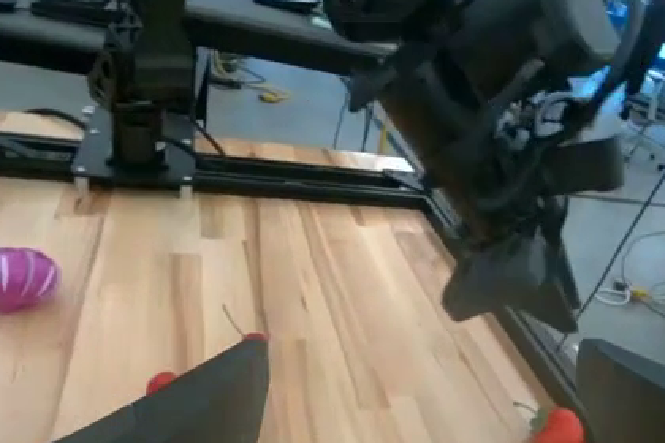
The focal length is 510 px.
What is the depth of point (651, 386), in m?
0.082
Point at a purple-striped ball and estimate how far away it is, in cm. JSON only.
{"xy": [15, 274], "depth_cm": 37.1}
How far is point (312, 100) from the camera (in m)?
3.487
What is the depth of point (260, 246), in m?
0.552
